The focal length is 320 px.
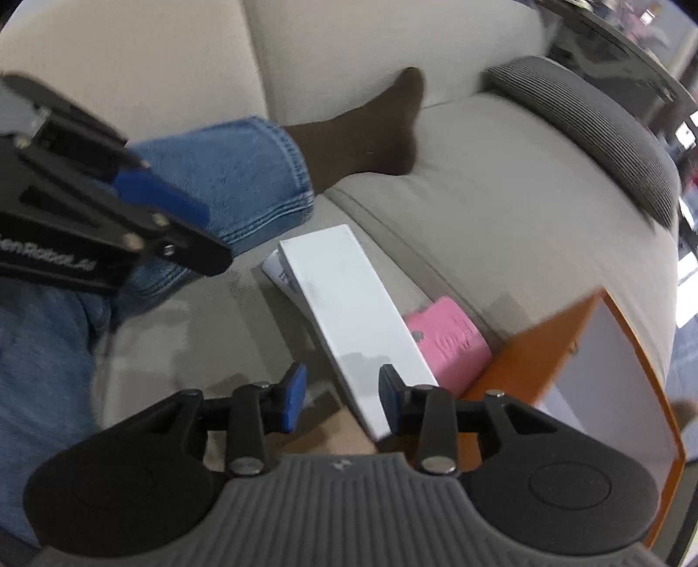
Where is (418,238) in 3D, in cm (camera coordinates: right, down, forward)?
(6.5, -5.6, 31.5)

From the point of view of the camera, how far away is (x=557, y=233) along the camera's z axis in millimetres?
354

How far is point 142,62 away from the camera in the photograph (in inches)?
7.30

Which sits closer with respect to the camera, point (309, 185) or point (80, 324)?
point (80, 324)

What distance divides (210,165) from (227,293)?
0.109 m

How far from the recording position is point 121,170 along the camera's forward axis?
0.115m

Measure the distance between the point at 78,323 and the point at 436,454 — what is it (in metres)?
0.235

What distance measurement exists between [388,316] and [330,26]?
0.348 meters

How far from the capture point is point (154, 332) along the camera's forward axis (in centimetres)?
23.7

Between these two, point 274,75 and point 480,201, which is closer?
point 274,75

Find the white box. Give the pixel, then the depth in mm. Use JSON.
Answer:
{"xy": [349, 314], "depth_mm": 216}

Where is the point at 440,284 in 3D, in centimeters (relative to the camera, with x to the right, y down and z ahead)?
(8.2, -0.9, 29.5)

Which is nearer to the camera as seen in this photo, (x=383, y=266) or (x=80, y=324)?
(x=80, y=324)

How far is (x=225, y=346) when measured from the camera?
0.242m

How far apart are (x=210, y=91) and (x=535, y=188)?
427 mm

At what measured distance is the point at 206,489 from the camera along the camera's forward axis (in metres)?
0.046

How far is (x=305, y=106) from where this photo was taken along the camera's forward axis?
0.340 metres

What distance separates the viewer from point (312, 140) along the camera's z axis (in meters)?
0.308
